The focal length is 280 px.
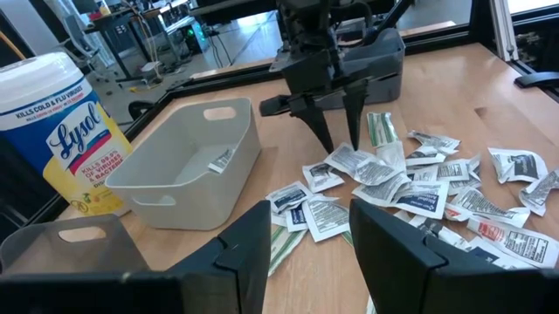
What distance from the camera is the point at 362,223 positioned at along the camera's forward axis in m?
0.092

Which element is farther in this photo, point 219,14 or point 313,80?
point 219,14

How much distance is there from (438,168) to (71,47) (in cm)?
529.4

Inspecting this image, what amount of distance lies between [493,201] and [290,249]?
0.653ft

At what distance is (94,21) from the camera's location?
3.710 m

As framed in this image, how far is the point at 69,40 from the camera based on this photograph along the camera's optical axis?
395.2 cm

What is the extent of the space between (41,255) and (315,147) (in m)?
0.348

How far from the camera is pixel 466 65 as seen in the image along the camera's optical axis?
0.491 m

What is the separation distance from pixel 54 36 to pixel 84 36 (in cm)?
34.5

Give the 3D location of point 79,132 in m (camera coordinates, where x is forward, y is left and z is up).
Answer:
(0.332, 0.240, 0.033)

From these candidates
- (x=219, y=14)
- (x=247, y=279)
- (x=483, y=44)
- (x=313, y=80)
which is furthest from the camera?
(x=219, y=14)

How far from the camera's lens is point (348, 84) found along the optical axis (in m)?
0.338

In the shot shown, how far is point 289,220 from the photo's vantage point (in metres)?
0.306

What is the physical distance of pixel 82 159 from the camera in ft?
1.121

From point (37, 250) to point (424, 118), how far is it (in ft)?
1.646

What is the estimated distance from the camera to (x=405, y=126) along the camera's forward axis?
15.71 inches

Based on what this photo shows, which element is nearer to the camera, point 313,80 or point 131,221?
point 313,80

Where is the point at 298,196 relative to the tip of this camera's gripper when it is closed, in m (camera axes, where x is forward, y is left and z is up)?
(0.220, -0.009, -0.024)

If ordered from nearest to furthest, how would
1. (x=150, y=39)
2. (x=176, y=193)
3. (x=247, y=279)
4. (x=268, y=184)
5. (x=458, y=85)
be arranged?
(x=247, y=279) < (x=176, y=193) < (x=268, y=184) < (x=458, y=85) < (x=150, y=39)

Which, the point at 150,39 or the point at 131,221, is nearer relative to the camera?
the point at 131,221

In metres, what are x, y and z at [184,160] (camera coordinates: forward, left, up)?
(0.453, 0.156, 0.000)

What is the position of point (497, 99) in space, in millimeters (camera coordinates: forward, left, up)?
(392, -302, 84)

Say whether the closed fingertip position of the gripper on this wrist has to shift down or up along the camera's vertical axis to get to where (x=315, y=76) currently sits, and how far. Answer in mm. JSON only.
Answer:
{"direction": "up", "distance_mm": 110}

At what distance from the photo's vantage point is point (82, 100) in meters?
0.333

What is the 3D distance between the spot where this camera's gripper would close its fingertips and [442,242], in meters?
0.050

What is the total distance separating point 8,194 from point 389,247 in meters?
2.460

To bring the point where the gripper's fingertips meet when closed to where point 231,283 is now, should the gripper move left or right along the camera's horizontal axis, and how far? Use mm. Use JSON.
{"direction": "left", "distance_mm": 20}
